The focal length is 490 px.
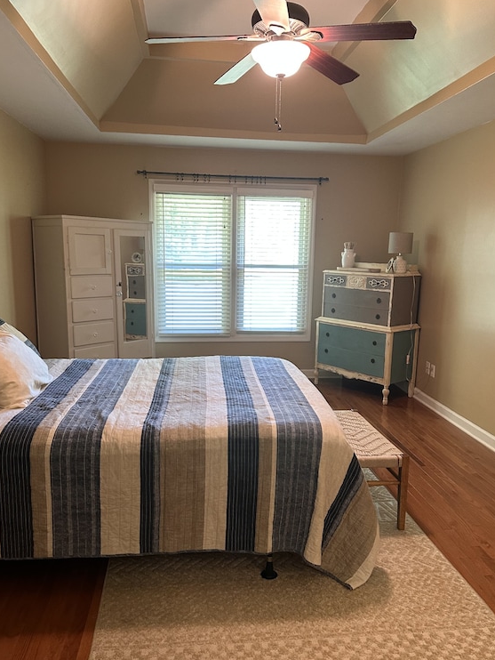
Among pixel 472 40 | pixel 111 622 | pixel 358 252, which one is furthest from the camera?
pixel 358 252

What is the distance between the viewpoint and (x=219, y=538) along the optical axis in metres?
2.07

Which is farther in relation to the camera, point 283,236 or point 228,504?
point 283,236

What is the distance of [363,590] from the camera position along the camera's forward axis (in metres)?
2.12

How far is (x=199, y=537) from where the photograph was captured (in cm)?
206

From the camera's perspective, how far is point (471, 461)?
3471 millimetres

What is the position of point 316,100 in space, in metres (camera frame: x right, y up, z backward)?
(0.62, 2.06, -4.47)

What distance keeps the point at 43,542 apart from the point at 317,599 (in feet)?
3.80

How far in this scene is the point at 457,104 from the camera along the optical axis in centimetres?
346

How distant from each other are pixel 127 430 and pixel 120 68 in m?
3.10

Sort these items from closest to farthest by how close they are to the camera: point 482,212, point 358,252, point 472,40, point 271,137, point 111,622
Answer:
point 111,622, point 472,40, point 482,212, point 271,137, point 358,252

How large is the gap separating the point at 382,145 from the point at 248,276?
1.86 m

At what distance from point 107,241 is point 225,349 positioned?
5.67 feet

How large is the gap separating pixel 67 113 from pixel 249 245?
2188 mm

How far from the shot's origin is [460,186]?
423 cm

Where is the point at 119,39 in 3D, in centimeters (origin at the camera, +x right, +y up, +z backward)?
(-90, 203, -352)

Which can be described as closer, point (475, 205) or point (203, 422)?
point (203, 422)

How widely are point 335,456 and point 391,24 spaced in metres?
1.83

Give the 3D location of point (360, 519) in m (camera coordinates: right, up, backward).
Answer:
(0.49, -0.81, -2.10)

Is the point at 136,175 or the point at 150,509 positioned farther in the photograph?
the point at 136,175

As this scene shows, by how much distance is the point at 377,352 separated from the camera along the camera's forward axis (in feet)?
15.5

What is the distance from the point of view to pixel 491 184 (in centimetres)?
379

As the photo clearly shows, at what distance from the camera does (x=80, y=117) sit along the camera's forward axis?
3995mm
